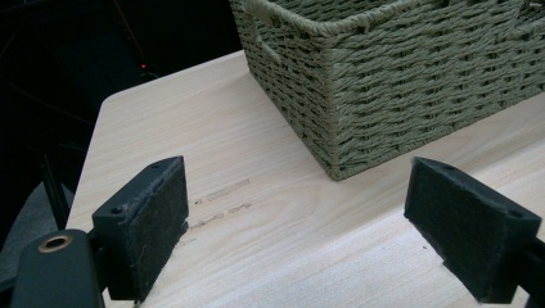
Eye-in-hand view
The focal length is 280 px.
I need the depth offset of point <17, 96> relative to point <316, 77>, please. [millimeters] Reply in plain English.
How much farther point <17, 96> is than point <316, 77> from the camera: 730 mm.
I need the depth offset of point <226, 161> relative to point <348, 114>, please. [millimeters] Reply in plain English.
How much farther point <226, 161> is than point <348, 114> from the camera: 84 mm.
I need the depth offset of point <400, 188> relative to point <46, 243>, please. [millimeters] Reply in plain English.
How much farther point <400, 188> is than point <46, 243> from the camera: 149 mm.
Find the distance between point <113, 163> and the camera. [millimeters] Reply in plain English.
Looking through the camera, point <113, 163> is about 315 mm away.
Can you measure point <316, 77> to point <400, 188>, in millimeters? Reply in plain English.
Straight-line distance, point <316, 77> to point <400, 188>: 106 mm.
